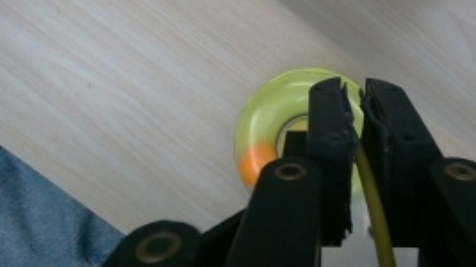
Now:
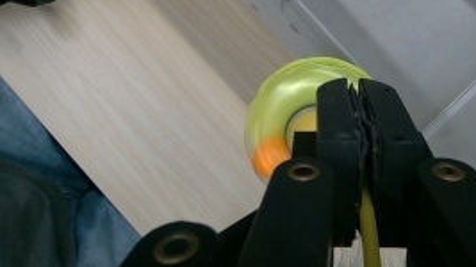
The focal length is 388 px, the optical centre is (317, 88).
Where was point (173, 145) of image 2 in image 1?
[73, 23]
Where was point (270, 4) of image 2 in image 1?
out of view
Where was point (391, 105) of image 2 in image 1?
on the gripper
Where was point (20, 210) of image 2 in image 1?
out of view
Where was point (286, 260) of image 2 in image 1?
on the gripper
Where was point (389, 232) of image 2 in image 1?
on the gripper
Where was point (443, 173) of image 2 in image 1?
on the gripper
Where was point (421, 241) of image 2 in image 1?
on the gripper
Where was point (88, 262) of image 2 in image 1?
out of view
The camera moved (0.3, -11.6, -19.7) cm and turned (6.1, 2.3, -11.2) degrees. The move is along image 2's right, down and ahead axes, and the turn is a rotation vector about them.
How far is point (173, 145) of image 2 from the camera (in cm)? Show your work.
In image 1: (73, 23)
Lens distortion: small
With the camera's turn undone = (73, 23) rotated by (-6.1, -2.3, 11.2) degrees = (69, 16)
Shift in y = 16 − 145 = -129 px
Pixels from centre = 16 − 88 = -72 px
Depth = (focal length × move down − pixels from centre × move ahead) / shift = (388 × (-11.6) − (-72) × (-19.7)) / (-129) = (-4500.8 − 1418.4) / (-129) = -5919.2 / (-129) = 45.9 cm
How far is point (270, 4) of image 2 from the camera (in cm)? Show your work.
In image 1: out of view, so can't triangulate
Estimated depth ≈ 34.1 cm
